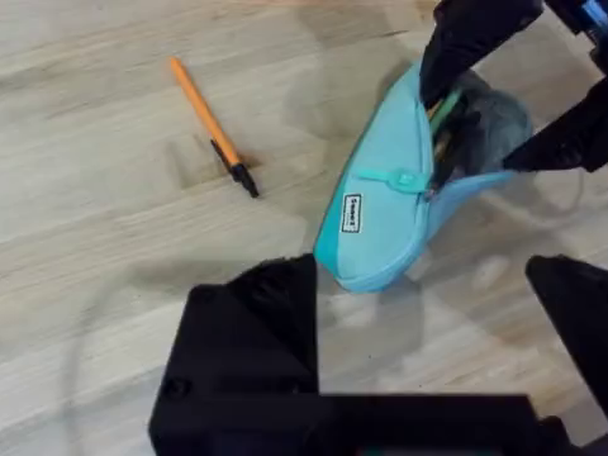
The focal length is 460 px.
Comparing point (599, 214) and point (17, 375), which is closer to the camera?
point (17, 375)

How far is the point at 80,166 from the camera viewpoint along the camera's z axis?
0.40 m

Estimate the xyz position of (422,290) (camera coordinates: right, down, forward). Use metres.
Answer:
(0.113, 0.060, 0.434)

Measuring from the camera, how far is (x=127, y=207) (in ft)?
1.31

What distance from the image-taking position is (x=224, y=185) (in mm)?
416

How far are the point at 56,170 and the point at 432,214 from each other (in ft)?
1.02

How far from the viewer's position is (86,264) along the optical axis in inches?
15.25

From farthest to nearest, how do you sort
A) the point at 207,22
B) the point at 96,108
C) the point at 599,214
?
the point at 599,214
the point at 207,22
the point at 96,108

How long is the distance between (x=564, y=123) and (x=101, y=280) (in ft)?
1.27

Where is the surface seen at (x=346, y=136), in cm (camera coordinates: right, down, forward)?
(4.1, -8.8, 44.2)

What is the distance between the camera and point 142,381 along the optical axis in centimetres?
38.2

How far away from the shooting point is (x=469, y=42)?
0.989ft

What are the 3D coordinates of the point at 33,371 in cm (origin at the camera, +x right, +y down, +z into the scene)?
(-21.3, 11.3, 37.0)

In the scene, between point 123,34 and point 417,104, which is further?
point 123,34

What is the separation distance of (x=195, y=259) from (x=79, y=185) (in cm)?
11.4

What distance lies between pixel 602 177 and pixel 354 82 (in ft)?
0.94

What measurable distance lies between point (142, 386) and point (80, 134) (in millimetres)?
218

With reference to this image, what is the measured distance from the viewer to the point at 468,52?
30.7cm

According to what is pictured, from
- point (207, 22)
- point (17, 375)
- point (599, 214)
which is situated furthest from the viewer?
point (599, 214)

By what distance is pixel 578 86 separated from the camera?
49.6cm

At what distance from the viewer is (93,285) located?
0.39 metres

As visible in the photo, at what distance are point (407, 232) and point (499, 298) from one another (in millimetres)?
166

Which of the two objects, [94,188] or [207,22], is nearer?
[94,188]
